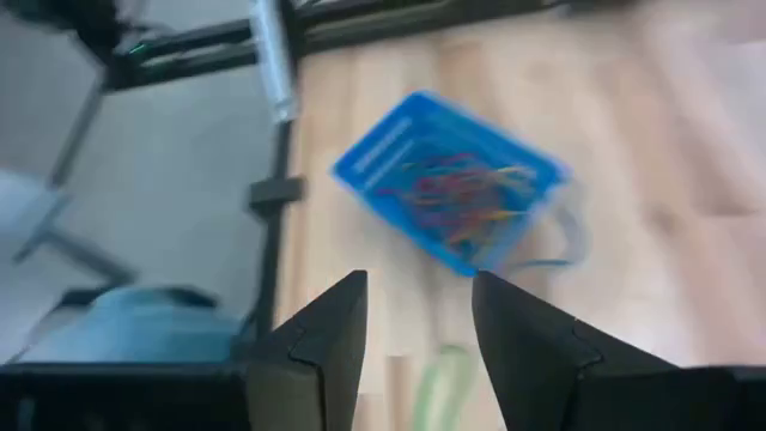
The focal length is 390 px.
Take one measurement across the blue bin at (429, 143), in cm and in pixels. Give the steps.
Real size ≈ 15.4 cm
Opposite edges: (379, 122), (524, 231)
Size in pixels = √((524 − 379)² + (231 − 122)²) = 181 px
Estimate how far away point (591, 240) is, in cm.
32.0
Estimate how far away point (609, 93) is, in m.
0.384
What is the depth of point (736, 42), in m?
0.385
